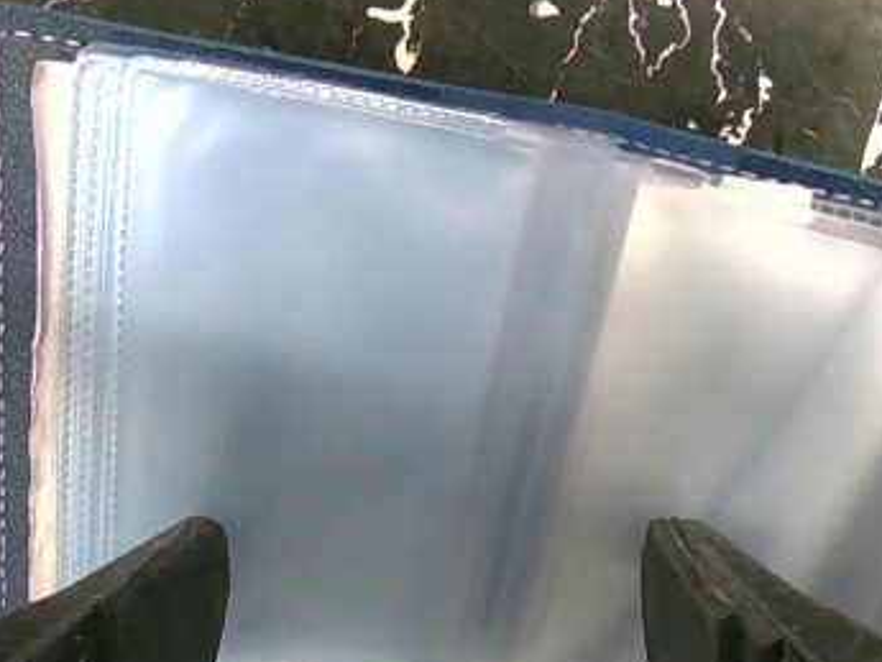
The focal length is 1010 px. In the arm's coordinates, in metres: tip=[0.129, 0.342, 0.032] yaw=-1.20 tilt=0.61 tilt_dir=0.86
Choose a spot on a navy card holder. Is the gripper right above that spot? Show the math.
Navy card holder: at (512, 440)
Where the gripper would land: (438, 529)
Offset right in the picture ≈ 0.010 m
Offset up in the picture ≈ 0.014 m
Picture right, in the arm's axes = (cos(yaw), sin(yaw)) = (cos(-1.20), sin(-1.20)) = (0.362, -0.932)
Picture up, in the arm's axes = (-sin(yaw), cos(yaw)) = (0.932, 0.362)
Move = offset right * picture right + offset up * picture up = 0.010 * (0.362, -0.932) + 0.014 * (0.932, 0.362) = (0.017, -0.004) m
New position = tip + move = (0.129, 0.342) + (0.017, -0.004) = (0.146, 0.338) m
Length of the move = sqrt(0.017^2 + (-0.004)^2) = 0.017 m
Lined up (within 0.02 m)? 0.017 < 0.02, so yes
